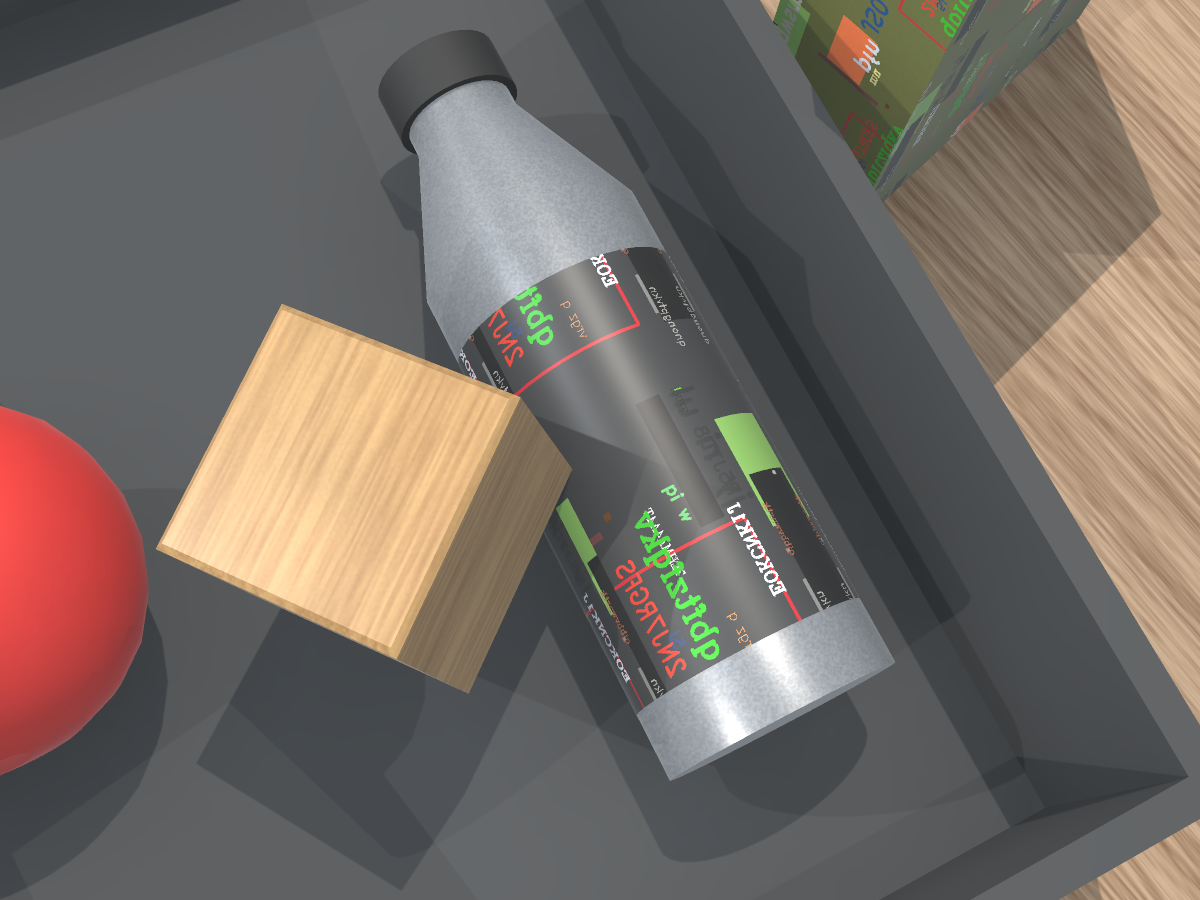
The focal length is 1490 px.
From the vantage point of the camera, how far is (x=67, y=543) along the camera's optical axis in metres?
0.274

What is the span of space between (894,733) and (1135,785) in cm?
6.2

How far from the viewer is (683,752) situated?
297 mm

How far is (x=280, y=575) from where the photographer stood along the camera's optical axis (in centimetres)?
25.8

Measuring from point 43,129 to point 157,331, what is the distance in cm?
6.2

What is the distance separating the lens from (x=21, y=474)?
27.4 cm

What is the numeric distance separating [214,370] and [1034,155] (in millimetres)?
218

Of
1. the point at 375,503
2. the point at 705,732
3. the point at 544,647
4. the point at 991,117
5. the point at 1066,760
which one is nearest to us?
the point at 375,503

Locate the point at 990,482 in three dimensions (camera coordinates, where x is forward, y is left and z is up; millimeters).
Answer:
(293, -77, -6)

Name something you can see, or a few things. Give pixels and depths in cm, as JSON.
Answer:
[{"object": "cube", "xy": [372, 496], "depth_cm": 25.9}]

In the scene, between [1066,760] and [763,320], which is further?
[763,320]

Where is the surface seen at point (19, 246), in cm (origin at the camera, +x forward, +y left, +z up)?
(36.0, 14.0, 4.9)

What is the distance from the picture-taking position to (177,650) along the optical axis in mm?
334

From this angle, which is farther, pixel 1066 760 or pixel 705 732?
pixel 1066 760

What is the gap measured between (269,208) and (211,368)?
0.144 feet

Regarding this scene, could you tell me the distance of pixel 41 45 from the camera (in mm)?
377

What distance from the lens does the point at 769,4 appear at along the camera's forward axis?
1.318ft

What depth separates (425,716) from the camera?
333mm
